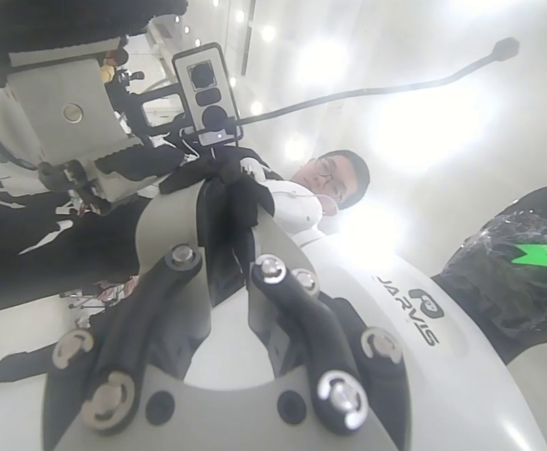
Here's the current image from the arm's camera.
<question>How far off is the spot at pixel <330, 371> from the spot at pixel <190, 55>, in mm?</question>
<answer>About 190 millimeters.</answer>
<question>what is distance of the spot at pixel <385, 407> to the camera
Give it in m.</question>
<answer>About 0.074 meters.</answer>
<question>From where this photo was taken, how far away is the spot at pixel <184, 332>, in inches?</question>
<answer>About 3.6 inches.</answer>
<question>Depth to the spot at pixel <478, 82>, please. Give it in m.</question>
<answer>About 3.271 meters.</answer>
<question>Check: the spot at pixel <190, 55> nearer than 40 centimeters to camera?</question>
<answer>Yep.</answer>
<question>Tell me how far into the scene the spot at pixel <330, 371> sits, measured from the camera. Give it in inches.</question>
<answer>About 2.8 inches.</answer>
